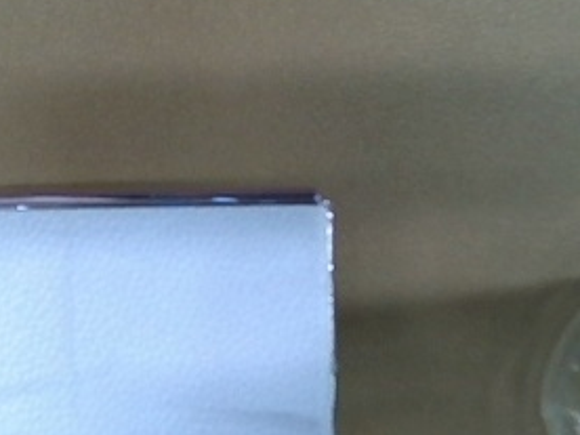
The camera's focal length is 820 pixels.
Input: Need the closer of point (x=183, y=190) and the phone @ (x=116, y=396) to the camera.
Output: The phone @ (x=116, y=396).
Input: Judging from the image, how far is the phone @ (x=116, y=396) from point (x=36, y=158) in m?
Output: Approximately 0.056 meters.
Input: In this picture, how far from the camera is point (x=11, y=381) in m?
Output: Approximately 0.130 meters.
